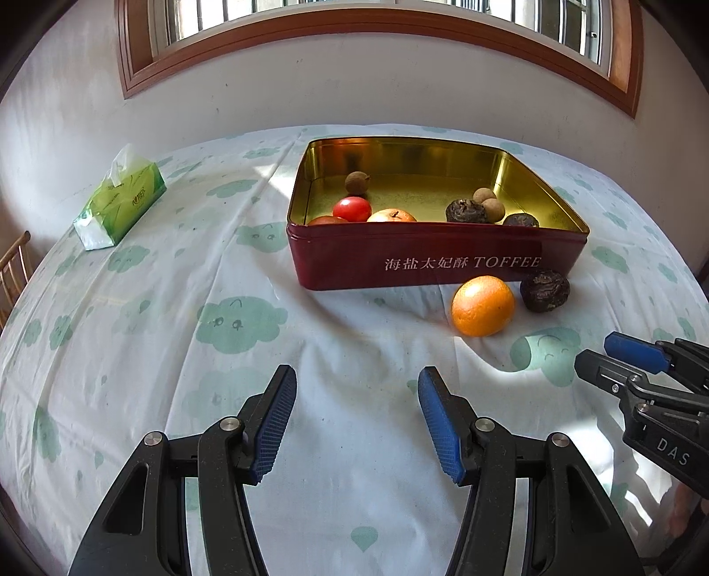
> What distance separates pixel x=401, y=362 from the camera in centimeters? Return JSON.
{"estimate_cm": 15.0}
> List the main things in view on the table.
Tin, assorted fruit, tissue pack, tablecloth
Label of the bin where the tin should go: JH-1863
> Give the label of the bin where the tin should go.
JH-1863
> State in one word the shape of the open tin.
Rectangular
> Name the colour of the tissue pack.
Green and white
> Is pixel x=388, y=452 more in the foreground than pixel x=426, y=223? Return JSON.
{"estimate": true}
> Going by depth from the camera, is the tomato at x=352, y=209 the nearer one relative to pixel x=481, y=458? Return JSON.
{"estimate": false}
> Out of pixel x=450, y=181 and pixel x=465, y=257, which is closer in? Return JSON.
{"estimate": "pixel x=465, y=257"}
